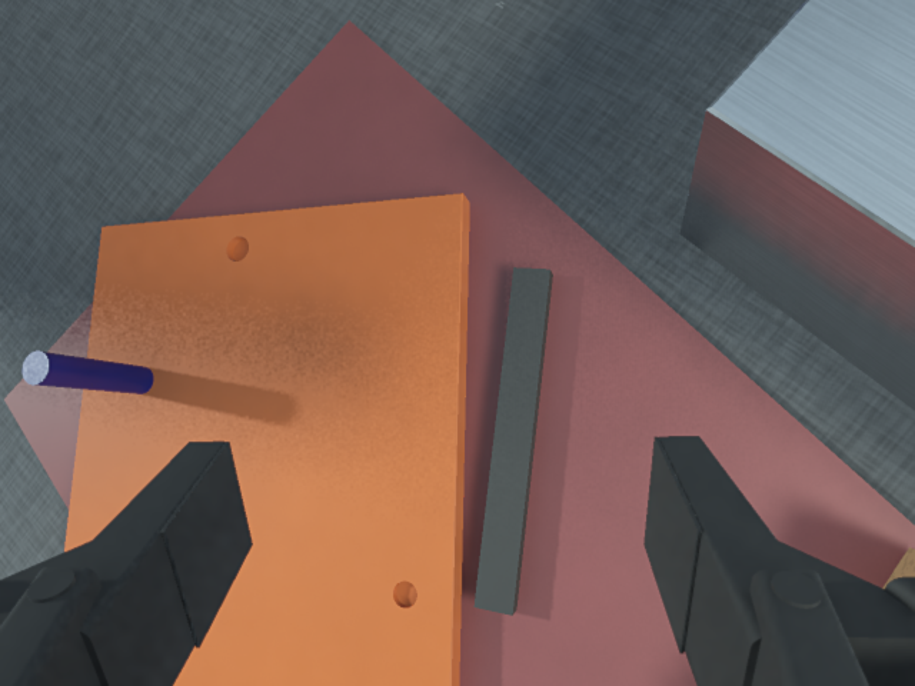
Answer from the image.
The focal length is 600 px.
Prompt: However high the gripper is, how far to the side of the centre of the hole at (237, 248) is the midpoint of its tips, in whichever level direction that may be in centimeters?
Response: 15.2 centimetres.

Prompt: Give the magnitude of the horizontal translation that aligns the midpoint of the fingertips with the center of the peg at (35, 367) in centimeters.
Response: 17.2 centimetres.

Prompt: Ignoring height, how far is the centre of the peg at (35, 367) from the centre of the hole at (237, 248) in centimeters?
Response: 6.9 centimetres.

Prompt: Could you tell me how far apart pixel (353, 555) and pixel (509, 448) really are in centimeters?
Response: 6.9 centimetres.

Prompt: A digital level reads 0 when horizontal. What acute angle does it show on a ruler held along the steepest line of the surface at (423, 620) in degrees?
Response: 0 deg.

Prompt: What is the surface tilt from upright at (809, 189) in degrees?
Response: 0 deg.

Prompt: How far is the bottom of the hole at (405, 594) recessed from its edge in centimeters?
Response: 0.3 centimetres.

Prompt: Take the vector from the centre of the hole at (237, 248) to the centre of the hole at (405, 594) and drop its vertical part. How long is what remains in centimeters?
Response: 15.3 centimetres.

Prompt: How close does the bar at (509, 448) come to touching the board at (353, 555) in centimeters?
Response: 0.7 centimetres.

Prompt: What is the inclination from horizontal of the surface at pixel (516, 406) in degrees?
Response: 0 deg.

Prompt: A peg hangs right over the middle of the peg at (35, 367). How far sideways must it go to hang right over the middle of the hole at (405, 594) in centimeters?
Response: 14.4 centimetres.

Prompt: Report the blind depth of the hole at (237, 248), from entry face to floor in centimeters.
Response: 0.4 centimetres.

